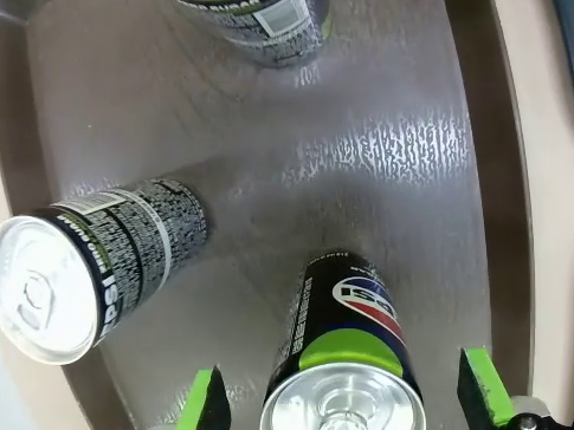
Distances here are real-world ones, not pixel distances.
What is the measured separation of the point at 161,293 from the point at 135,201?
95 mm

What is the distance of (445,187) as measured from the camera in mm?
216

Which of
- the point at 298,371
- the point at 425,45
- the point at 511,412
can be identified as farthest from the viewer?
the point at 425,45

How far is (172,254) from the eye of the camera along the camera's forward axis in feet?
0.59

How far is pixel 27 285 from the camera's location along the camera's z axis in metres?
0.12

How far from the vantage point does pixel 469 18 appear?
194 millimetres

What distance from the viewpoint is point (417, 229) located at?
0.22 meters

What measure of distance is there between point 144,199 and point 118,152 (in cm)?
7.0

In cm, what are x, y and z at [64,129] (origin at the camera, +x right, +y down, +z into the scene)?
(-13.5, -5.4, 23.3)

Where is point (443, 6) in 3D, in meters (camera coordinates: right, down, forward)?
(0.080, -0.112, 0.198)

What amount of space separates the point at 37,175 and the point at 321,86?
0.586ft

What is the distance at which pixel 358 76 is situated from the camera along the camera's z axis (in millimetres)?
210

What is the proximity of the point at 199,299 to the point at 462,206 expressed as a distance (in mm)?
158

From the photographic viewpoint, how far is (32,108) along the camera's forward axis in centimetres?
23.2

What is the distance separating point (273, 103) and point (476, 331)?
175 mm

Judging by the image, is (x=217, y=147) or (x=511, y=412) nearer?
(x=511, y=412)

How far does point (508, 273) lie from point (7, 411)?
409mm

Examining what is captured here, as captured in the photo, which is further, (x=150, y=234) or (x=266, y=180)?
(x=266, y=180)

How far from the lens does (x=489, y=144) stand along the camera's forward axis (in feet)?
0.68

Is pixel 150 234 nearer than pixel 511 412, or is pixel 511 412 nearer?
pixel 511 412

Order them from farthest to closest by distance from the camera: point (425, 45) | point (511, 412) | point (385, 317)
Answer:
point (425, 45)
point (385, 317)
point (511, 412)

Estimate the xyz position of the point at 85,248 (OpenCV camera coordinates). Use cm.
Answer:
(-6.3, 0.9, 12.3)

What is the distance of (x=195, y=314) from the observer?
0.809ft
